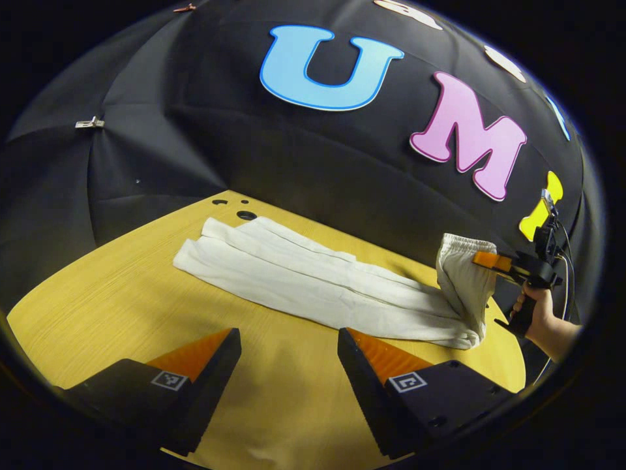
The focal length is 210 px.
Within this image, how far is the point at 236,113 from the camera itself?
17.80 inches

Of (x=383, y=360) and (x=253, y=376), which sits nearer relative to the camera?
(x=383, y=360)

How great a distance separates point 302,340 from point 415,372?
21.2 centimetres

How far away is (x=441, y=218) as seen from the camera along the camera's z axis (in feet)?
1.715

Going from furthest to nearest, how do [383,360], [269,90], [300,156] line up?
1. [300,156]
2. [269,90]
3. [383,360]

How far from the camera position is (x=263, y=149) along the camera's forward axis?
0.525 meters

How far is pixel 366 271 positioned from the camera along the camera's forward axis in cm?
46.5

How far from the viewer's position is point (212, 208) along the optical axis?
1.700ft

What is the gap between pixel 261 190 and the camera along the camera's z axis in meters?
0.632

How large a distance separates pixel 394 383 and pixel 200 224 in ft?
1.573

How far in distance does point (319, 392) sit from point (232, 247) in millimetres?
325

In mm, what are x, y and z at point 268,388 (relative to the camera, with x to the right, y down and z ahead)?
(-43, 194, 170)

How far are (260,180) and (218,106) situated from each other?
0.969 ft

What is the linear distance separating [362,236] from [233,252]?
1.378ft

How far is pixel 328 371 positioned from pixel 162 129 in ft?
2.619

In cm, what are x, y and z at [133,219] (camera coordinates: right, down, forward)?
(-62.4, -6.9, 53.0)

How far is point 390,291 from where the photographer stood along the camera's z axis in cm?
41.5

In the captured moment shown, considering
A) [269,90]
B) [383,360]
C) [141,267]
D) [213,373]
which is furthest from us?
[269,90]

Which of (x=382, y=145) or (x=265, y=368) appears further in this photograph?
(x=382, y=145)

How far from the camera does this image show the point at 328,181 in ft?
1.817

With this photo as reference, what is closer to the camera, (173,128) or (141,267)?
(141,267)

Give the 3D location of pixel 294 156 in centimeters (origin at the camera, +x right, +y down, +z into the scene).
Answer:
(-4.6, -23.8, 52.3)

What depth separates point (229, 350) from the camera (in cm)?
10.6
